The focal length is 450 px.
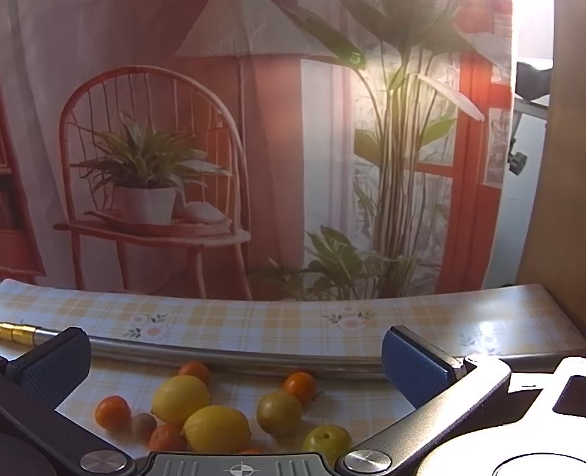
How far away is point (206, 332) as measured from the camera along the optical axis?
585mm

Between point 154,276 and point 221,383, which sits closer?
point 221,383

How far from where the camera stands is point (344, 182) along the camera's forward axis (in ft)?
2.73

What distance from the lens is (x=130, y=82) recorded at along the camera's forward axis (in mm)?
779

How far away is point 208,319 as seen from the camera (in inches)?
24.20

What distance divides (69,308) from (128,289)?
39.9 centimetres

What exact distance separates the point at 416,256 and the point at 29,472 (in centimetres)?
86.8

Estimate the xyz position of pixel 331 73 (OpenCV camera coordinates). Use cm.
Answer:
(7.0, -28.2, 73.9)

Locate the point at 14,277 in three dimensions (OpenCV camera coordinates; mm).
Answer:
(-742, 113, 1038)

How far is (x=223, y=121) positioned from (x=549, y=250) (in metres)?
0.61

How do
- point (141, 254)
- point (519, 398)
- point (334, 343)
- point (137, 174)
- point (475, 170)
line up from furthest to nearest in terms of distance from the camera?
point (141, 254), point (137, 174), point (475, 170), point (334, 343), point (519, 398)

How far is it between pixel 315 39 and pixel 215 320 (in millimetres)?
486

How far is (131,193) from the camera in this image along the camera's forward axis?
896mm

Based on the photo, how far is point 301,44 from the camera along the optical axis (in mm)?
718

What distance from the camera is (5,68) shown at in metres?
0.77

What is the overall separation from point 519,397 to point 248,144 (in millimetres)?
781

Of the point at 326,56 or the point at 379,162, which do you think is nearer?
the point at 326,56

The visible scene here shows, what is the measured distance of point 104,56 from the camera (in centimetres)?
75.5

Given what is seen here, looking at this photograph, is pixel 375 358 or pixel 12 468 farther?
pixel 375 358

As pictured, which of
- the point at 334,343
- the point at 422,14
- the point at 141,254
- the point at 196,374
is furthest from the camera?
the point at 141,254

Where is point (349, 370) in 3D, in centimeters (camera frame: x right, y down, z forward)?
(6.5, 14.9, 49.2)

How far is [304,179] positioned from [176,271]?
35.8cm

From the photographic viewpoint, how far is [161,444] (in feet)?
1.26
